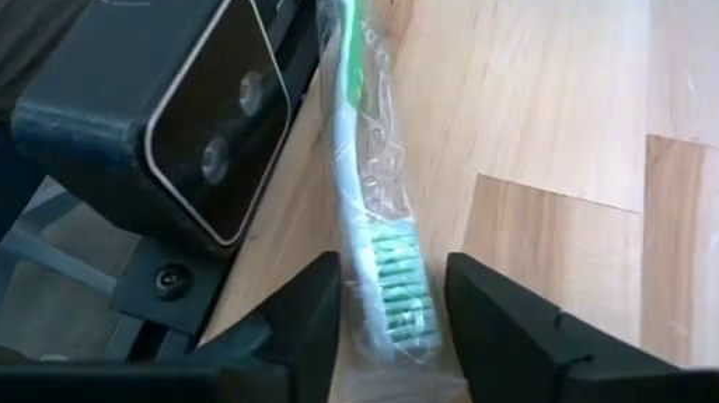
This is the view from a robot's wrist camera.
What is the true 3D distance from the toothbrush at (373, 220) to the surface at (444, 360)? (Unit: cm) 3.3 cm.
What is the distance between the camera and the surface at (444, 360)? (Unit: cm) 9.6 cm.
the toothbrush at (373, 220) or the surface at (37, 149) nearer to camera The surface at (37, 149).
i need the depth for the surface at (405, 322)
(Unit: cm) 9.5 cm.
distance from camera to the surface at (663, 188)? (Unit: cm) 11.0 cm.
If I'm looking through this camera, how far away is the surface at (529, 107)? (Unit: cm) 12.0 cm.
